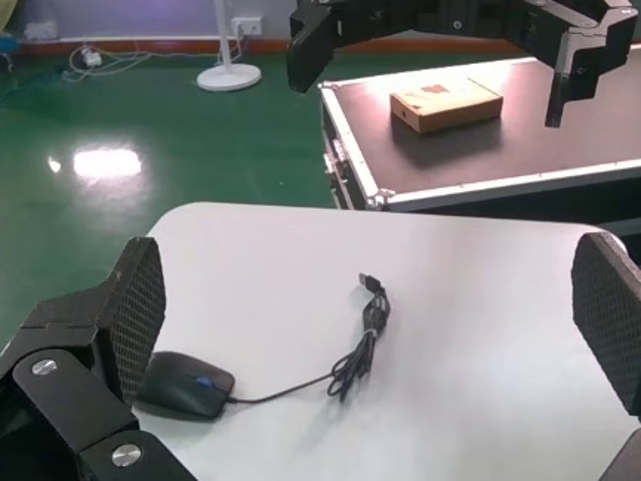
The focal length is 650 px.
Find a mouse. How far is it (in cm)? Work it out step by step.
Location: (187, 385)
Edge pixels: (176, 418), (196, 359)
Span in the image = √((196 - 176)² + (418 - 359)²) = 62 px
Actual span ≈ 5.5 cm
Depth = focal length · actual span / span in the image = 650 · 5.5 / 62 = 57.7 cm
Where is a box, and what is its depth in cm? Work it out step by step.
Location: (447, 104)
Edge pixels: (395, 115), (493, 92)
Span in the image = √((493 - 395)² + (115 - 92)²) = 101 px
Actual span ≈ 25.8 cm
Depth = focal length · actual span / span in the image = 650 · 25.8 / 101 = 166.0 cm
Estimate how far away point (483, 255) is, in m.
0.74
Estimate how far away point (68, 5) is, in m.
3.77
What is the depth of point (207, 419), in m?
0.58
